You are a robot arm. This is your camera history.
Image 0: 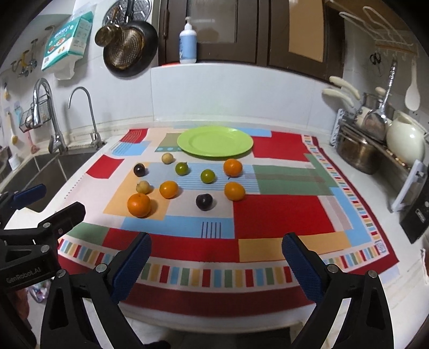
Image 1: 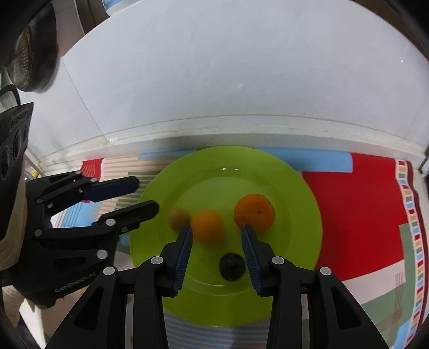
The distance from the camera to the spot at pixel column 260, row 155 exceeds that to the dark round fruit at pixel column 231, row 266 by 78 mm.
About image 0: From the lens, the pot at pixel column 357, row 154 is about 404 mm away.
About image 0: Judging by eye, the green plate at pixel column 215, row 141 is 491 mm from the camera.
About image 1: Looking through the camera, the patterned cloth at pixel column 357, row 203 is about 165 mm away.
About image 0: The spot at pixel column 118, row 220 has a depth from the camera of 242 mm.
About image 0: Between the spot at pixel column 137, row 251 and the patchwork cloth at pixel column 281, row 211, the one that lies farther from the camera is the patchwork cloth at pixel column 281, row 211.
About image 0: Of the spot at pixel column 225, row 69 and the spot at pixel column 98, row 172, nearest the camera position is the spot at pixel column 98, row 172.
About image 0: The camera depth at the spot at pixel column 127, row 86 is 467 mm.
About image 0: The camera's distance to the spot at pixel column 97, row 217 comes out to 241 mm.
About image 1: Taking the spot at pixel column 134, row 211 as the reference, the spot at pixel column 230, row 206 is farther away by 77 mm.
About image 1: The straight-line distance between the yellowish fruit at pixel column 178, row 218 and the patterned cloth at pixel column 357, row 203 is 235 mm.
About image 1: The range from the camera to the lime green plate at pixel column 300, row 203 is 168 mm.
